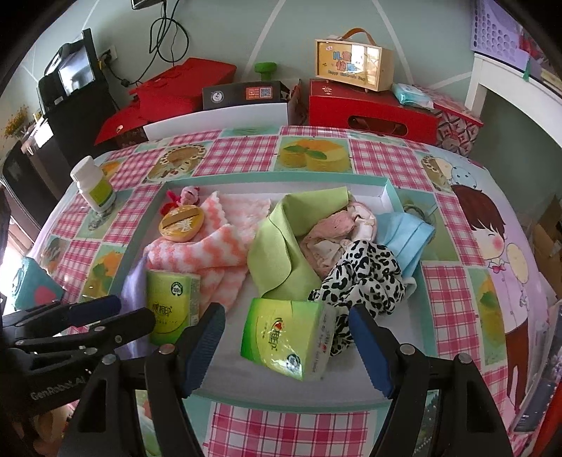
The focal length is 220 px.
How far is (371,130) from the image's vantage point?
0.422 metres

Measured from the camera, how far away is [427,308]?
14.1cm

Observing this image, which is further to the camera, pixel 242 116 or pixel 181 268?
pixel 242 116

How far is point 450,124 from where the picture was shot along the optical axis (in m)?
0.395

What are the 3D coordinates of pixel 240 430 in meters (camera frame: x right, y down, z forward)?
(-0.034, 0.142, 0.121)

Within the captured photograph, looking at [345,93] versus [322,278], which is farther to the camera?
[345,93]

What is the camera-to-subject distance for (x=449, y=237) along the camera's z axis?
211mm

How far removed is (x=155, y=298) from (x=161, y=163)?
31.7 cm

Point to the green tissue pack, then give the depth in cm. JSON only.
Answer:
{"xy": [286, 338], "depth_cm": 11.8}

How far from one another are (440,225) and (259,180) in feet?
0.779

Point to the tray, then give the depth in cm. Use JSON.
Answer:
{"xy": [278, 181], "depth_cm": 25.0}

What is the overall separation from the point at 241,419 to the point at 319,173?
25.7 centimetres

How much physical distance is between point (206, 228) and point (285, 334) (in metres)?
0.147

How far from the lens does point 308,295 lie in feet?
0.546

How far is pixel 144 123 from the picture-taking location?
44.6cm

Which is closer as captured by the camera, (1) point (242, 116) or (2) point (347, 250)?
(2) point (347, 250)

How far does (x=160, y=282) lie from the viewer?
146 mm

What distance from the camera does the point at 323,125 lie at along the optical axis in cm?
43.1

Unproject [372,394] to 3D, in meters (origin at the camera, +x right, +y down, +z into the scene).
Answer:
(0.069, 0.115, 0.131)
